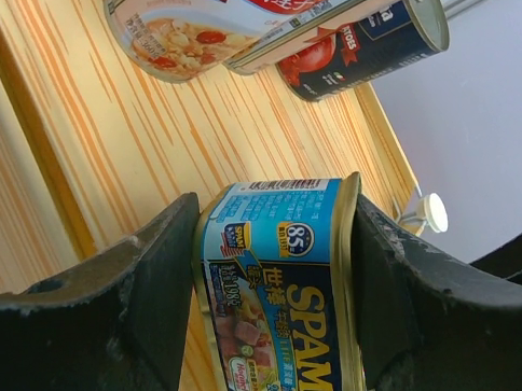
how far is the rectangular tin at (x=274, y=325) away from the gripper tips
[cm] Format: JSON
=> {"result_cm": 4.1}
